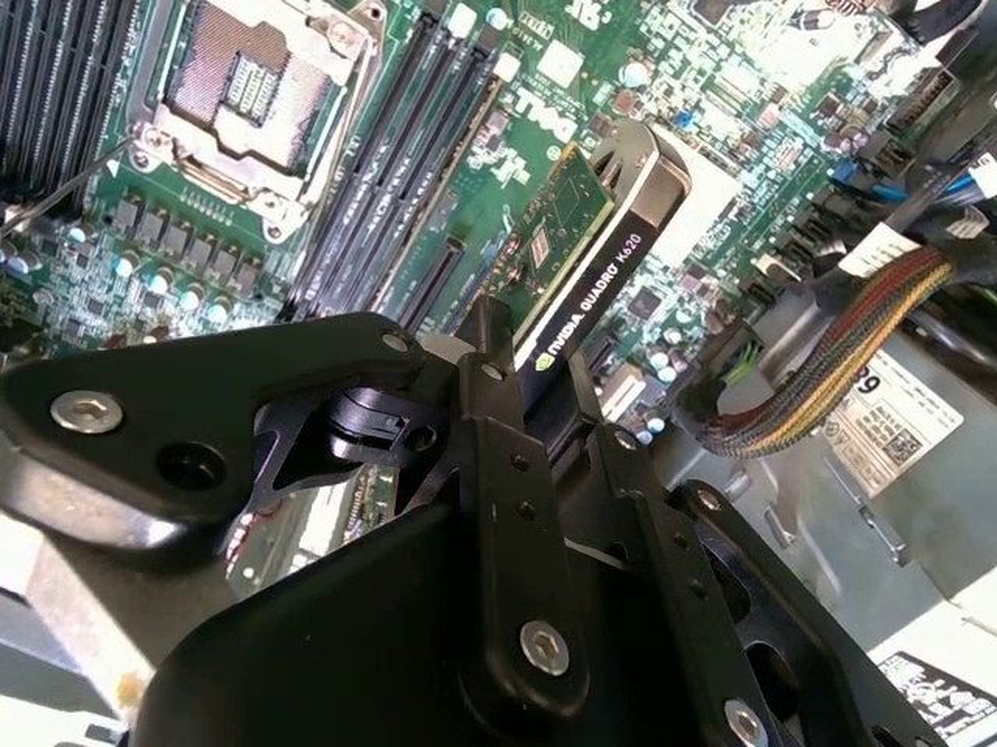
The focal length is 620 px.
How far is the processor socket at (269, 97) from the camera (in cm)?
21.7
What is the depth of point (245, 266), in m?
0.260
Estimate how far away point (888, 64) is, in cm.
23.1
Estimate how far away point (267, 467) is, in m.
0.092
